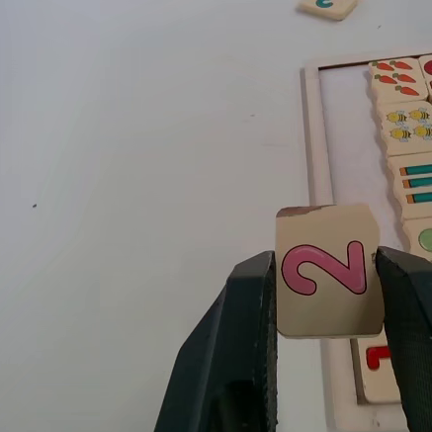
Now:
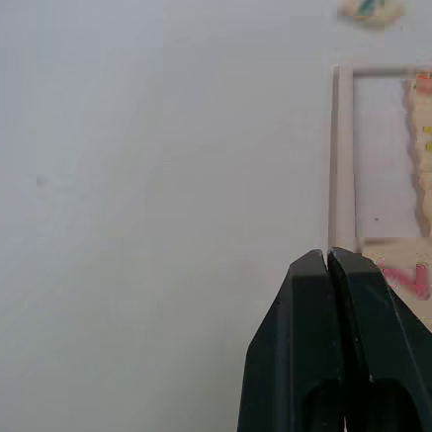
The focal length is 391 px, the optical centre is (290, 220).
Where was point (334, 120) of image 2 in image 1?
[305, 115]
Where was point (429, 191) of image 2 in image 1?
[398, 174]
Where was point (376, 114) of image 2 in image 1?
[343, 106]
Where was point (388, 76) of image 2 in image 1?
[350, 68]
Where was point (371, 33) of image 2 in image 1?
[330, 25]
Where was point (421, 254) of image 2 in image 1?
[396, 233]
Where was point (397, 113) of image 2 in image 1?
[363, 103]
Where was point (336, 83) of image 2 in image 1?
[303, 79]
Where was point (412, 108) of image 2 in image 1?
[376, 97]
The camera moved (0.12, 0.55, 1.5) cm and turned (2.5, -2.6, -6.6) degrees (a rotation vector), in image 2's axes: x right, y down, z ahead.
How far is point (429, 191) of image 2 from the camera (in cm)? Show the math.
Same point in image 1: (398, 174)
Lens distortion: small
Corrected for the turn = (398, 174) rotated by (-2.5, 2.6, 6.6) degrees = (421, 205)
Parallax in y = 205 - 191 = 14 px
Pixels from centre = 205 - 220 = -15 px
Depth = (focal length * move down - pixels from centre * move ahead) / parallax = (391 * 0.55 - (-15) * 1.5) / 14 = (215.05 - (-22.5)) / 14 = 237.55 / 14 = 17.0 cm
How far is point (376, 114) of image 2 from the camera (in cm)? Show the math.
Same point in image 1: (343, 106)
Lens distortion: small
Corrected for the turn = (343, 106) rotated by (-2.5, 2.6, 6.6) degrees = (372, 131)
Parallax in y = 131 - 114 = 17 px
Pixels from centre = 131 - 220 = -89 px
Depth = (focal length * move down - pixels from centre * move ahead) / parallax = (391 * 0.55 - (-89) * 1.5) / 17 = (215.05 - (-133.5)) / 17 = 348.55 / 17 = 20.5 cm
